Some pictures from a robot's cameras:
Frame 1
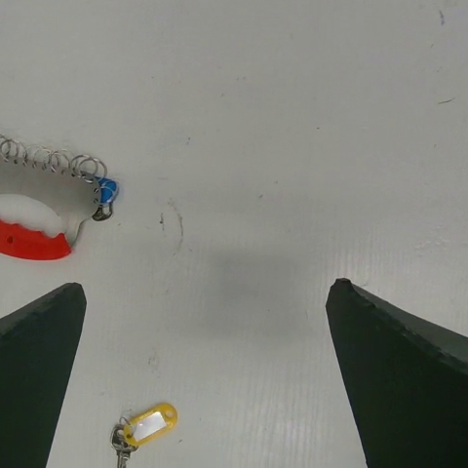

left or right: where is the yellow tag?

Left.

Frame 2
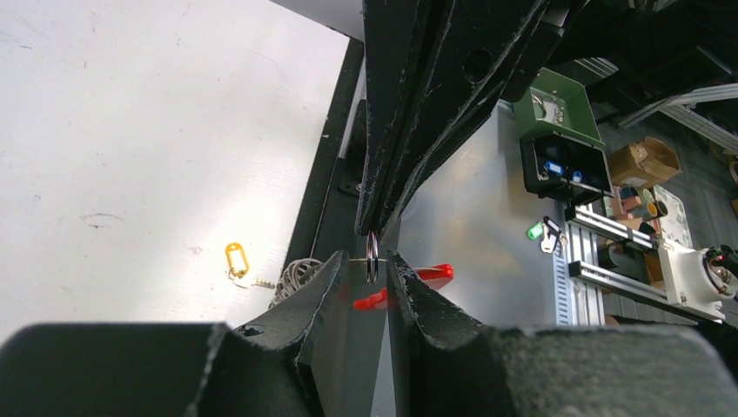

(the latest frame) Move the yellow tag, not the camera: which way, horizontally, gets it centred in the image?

Right.

